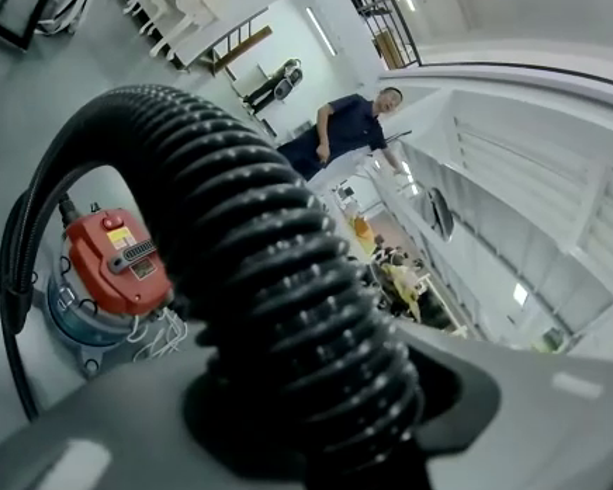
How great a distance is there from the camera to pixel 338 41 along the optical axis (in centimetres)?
340.0

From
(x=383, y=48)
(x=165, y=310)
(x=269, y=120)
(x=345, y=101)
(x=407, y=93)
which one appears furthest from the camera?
(x=269, y=120)

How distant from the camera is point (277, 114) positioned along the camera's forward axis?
4588mm

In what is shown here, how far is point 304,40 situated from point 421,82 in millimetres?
3150

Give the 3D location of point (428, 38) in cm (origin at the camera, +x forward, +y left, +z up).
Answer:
(374.0, -331.1, 592.5)

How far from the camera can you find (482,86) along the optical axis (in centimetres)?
120.9

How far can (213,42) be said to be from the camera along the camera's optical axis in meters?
1.797

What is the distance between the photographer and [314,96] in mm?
4346

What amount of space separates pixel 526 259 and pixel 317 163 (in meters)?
1.524

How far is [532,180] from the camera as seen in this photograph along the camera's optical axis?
1.391m

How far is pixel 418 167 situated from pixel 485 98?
3.026 ft

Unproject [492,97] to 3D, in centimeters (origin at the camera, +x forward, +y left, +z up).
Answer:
(110.4, -154.7, 122.8)

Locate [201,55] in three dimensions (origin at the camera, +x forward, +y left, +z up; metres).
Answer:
(1.941, 1.408, 2.278)

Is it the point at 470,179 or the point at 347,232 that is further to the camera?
the point at 347,232

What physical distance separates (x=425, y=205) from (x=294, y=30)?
16.061ft

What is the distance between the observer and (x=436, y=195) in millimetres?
1179

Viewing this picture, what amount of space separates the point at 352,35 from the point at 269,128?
2.843m

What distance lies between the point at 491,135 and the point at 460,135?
62.9cm

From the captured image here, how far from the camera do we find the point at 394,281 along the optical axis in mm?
952

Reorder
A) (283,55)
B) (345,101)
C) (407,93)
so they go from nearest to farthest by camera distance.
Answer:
(345,101) → (407,93) → (283,55)

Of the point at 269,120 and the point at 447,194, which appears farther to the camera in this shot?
the point at 269,120

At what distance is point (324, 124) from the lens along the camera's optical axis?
1.325m
